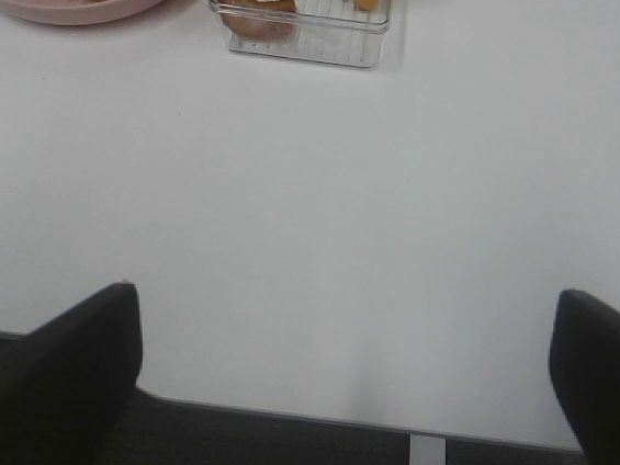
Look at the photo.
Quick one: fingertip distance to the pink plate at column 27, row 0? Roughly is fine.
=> ~44 cm
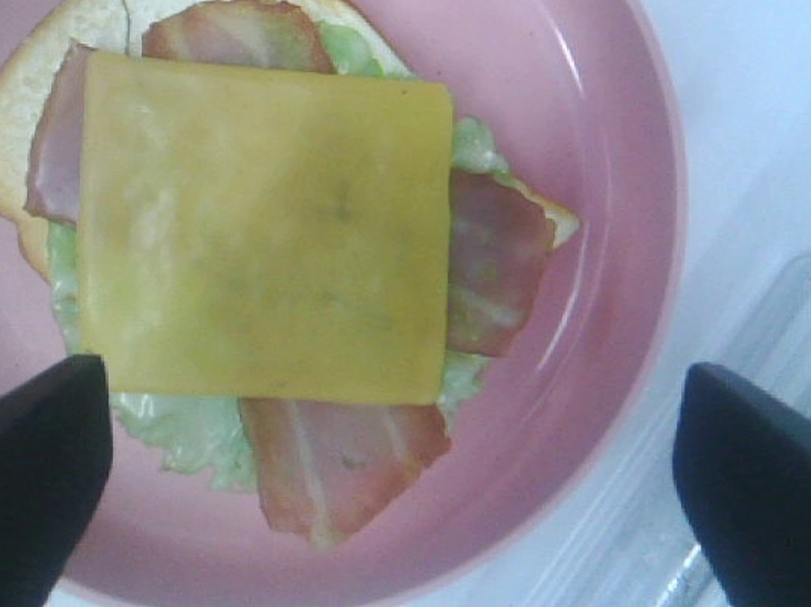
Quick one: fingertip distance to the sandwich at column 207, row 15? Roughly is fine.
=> ~11 cm
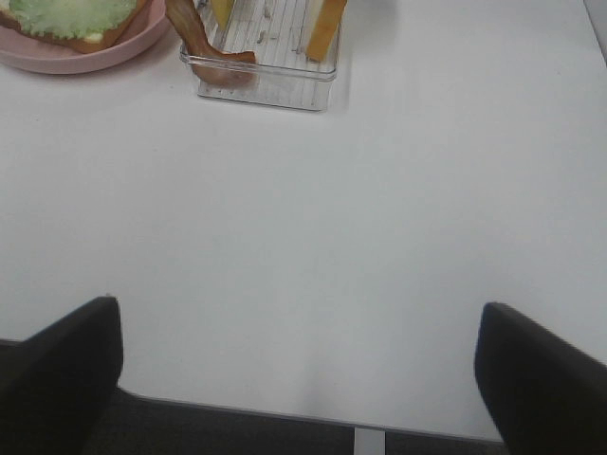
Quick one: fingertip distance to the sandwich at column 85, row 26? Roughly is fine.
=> ~41 cm
